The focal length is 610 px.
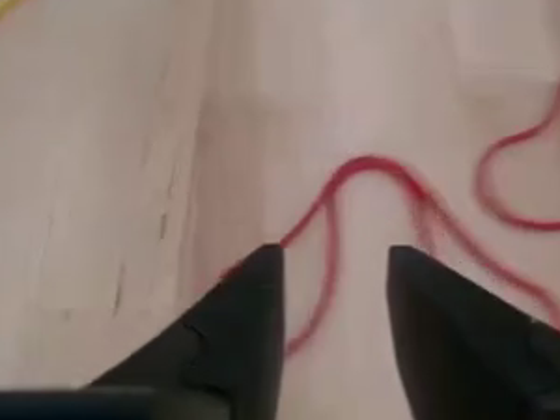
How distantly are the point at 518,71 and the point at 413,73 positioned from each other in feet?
0.137

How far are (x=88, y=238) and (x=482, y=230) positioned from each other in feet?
0.403

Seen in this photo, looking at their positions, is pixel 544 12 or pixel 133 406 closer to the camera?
pixel 133 406

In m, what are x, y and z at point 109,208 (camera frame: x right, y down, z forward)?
(-0.051, -0.001, 0.183)

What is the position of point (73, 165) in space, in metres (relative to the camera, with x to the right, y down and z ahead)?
(-0.064, -0.014, 0.186)

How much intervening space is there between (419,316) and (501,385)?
0.025 m

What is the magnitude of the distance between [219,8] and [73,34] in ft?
0.171

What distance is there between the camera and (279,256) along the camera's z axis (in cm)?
10.2

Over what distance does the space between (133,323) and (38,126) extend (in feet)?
0.232

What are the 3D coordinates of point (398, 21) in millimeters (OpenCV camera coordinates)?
(45, -72, 225)

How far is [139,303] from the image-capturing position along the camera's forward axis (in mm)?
173

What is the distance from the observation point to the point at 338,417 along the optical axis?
0.552 feet

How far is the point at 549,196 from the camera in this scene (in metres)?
0.204

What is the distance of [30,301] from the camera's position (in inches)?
6.67

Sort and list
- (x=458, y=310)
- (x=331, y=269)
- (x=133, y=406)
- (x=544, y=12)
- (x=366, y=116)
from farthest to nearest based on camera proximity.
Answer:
1. (x=544, y=12)
2. (x=366, y=116)
3. (x=331, y=269)
4. (x=458, y=310)
5. (x=133, y=406)

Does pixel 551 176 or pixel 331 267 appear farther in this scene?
pixel 551 176

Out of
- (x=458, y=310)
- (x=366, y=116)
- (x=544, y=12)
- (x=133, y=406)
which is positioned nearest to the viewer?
(x=133, y=406)

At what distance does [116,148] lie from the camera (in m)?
0.190

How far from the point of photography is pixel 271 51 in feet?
0.696

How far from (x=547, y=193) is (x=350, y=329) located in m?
0.085

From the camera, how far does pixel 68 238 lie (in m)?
0.178

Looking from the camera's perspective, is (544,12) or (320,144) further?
(544,12)

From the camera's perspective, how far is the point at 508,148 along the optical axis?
20.9 cm
